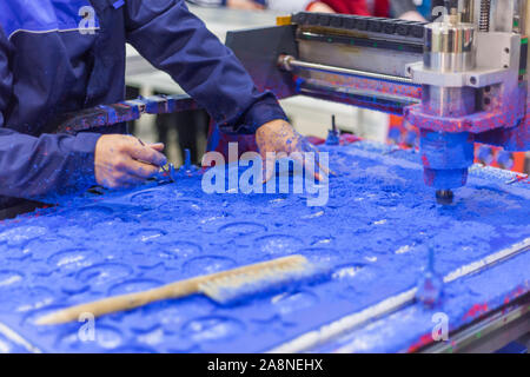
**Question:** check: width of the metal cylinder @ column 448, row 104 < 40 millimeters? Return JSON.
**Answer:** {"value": false}

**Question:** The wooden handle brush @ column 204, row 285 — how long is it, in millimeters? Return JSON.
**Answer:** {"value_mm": 340}

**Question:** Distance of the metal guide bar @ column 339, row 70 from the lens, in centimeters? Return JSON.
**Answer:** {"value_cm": 175.8}

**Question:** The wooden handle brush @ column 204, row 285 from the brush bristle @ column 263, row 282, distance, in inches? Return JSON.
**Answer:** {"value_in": 2.7}

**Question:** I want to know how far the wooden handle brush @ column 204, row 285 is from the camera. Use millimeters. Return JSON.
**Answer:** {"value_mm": 1200}

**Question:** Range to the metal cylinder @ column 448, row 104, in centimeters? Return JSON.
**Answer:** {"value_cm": 133.6}

